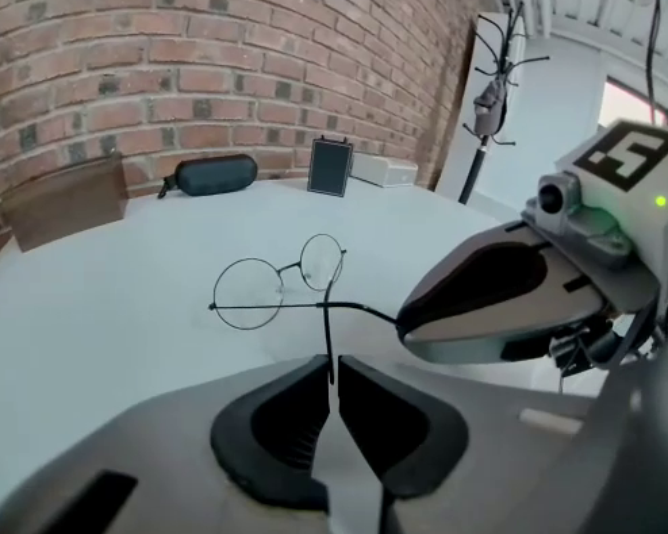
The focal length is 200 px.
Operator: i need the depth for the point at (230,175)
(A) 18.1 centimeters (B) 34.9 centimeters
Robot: (B) 34.9 centimeters
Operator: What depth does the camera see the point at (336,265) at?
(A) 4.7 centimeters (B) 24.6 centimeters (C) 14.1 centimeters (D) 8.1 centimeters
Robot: (B) 24.6 centimeters
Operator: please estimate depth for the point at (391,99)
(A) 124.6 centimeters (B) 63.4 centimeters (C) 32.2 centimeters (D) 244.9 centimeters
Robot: (B) 63.4 centimeters
